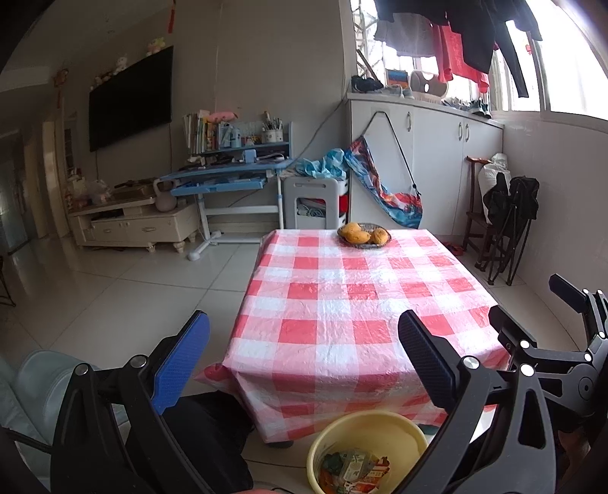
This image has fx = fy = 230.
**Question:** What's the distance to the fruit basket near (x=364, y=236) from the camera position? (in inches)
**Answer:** 24.1

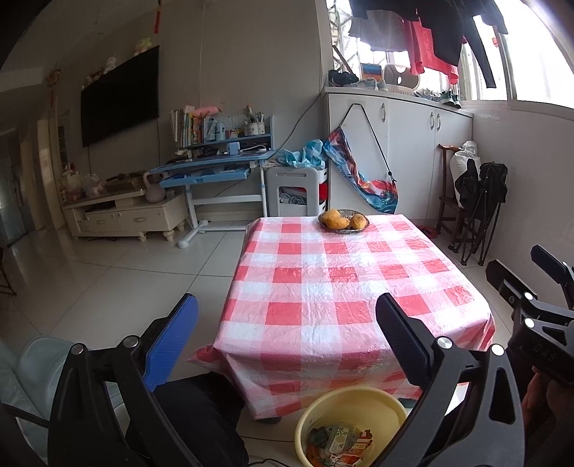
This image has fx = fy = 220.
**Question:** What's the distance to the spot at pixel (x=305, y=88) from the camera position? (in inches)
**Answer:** 52.4

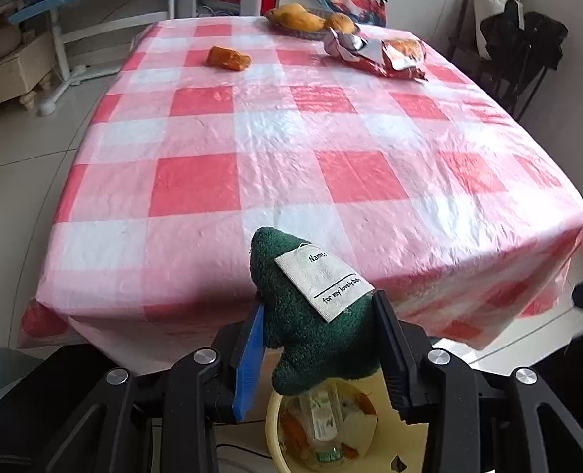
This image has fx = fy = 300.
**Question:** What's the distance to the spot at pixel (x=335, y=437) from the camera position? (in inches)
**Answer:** 15.9

